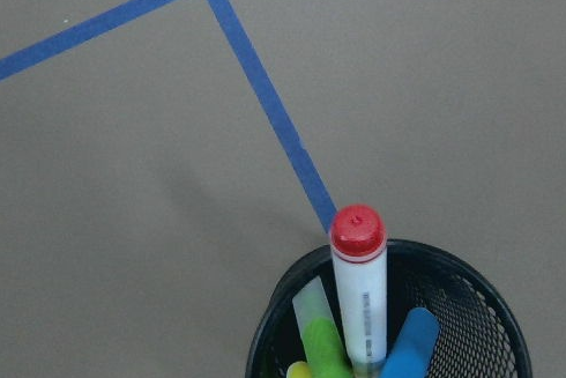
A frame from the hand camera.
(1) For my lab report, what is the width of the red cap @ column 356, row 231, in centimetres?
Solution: 1.5 centimetres
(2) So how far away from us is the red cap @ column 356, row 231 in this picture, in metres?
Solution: 0.141 metres
